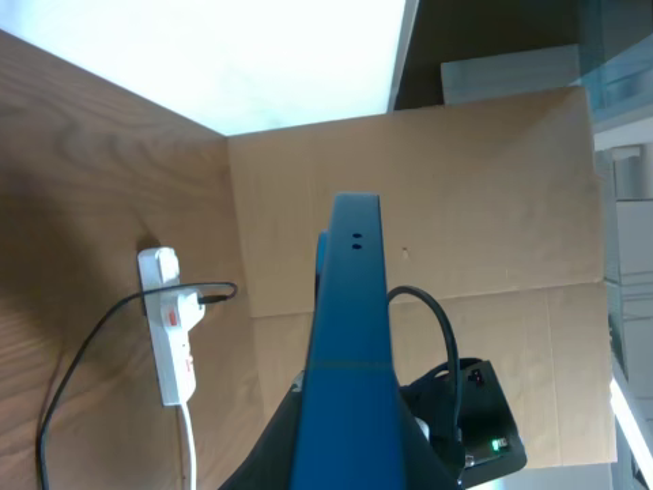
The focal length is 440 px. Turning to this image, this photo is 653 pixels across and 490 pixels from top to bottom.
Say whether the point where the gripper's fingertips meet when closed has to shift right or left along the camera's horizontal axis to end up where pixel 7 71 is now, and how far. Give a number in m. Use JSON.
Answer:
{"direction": "left", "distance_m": 0.278}

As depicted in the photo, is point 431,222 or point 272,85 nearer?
point 272,85

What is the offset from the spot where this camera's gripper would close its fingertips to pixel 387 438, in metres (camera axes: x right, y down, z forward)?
(0.005, -0.005, -0.030)

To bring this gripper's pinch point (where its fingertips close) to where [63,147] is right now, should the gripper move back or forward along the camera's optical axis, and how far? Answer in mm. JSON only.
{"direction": "forward", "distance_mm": 356}

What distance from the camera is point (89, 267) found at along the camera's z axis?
47.0cm

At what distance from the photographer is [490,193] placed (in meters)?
0.886

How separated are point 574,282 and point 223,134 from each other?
2.615 ft

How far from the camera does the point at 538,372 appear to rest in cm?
90.8

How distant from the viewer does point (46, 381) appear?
393mm

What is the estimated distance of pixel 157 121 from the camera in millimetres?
661

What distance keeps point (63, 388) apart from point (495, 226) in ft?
2.548

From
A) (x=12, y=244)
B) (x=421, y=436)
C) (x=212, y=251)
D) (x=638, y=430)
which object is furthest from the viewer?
(x=638, y=430)

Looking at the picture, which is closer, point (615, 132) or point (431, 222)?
point (431, 222)

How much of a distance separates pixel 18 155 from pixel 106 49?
0.482 ft

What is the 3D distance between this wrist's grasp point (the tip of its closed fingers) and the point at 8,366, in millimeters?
368

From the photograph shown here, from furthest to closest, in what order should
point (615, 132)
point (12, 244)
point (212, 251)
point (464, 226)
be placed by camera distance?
point (615, 132), point (464, 226), point (212, 251), point (12, 244)

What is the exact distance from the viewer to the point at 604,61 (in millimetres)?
2587

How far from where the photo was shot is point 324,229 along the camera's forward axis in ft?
3.137

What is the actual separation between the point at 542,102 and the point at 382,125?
12.57 inches

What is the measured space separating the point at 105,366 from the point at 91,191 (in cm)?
18.8

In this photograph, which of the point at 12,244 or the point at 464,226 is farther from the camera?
the point at 464,226

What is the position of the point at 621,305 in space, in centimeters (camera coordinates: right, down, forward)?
(198.7, 40.9, 286.2)

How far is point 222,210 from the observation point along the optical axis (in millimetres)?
902

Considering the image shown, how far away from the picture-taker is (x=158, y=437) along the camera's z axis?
22.11 inches

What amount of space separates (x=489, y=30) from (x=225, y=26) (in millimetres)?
635

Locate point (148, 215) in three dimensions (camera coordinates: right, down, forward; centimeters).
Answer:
(-23.8, -3.9, 60.6)

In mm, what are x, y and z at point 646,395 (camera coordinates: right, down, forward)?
(2187, 1028, 2879)
